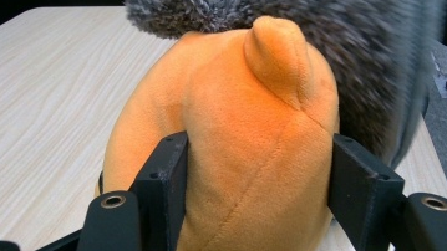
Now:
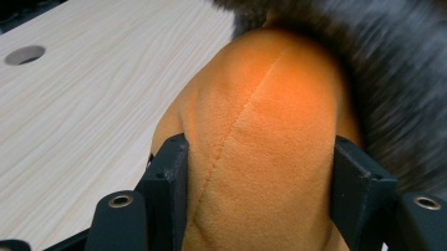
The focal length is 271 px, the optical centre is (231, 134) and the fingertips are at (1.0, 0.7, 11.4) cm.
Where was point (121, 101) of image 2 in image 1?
[55, 124]
